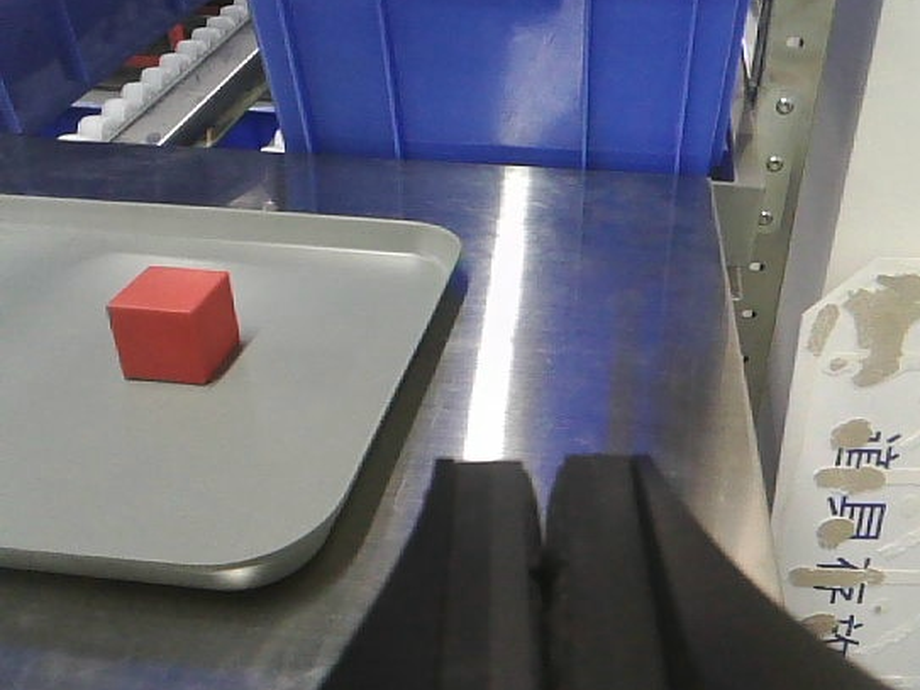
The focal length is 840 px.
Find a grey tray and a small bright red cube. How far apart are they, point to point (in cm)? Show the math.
Grey tray: pixel (212, 485), depth ≈ 29.4 cm
Small bright red cube: pixel (175, 316), depth ≈ 32.5 cm
Offset in the image plane ≈ 6.4 cm
Depth offset = 32.5 − 29.4 = 3.1 cm
Straight-line distance = √(offset in the image plane² + depth offset²) = √(6.4² + 3.1²) = 7.1 cm
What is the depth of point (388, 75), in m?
0.566
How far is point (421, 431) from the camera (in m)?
0.325
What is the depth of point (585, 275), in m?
0.435
